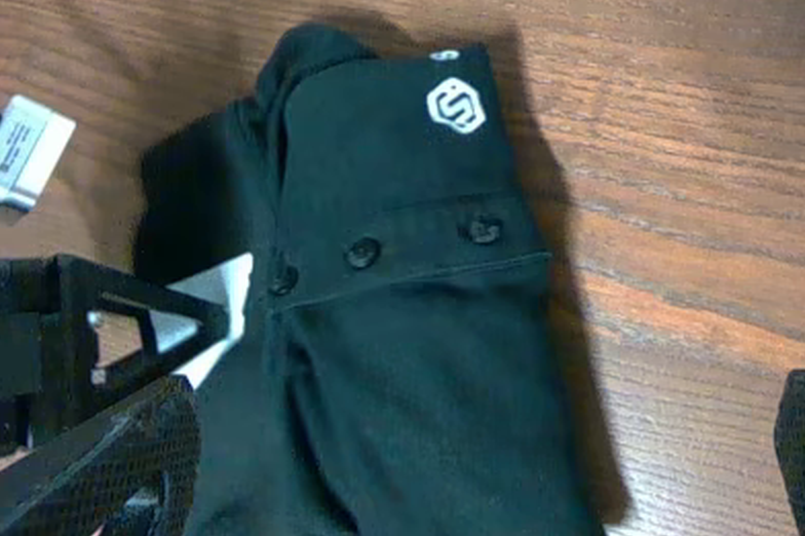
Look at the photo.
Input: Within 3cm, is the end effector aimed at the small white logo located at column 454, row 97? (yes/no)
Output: yes
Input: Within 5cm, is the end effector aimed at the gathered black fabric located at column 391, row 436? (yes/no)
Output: no
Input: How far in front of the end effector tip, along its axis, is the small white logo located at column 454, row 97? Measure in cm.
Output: About 19.9cm along the axis.
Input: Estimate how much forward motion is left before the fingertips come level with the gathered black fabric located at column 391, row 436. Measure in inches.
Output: Approx. 4.9in.
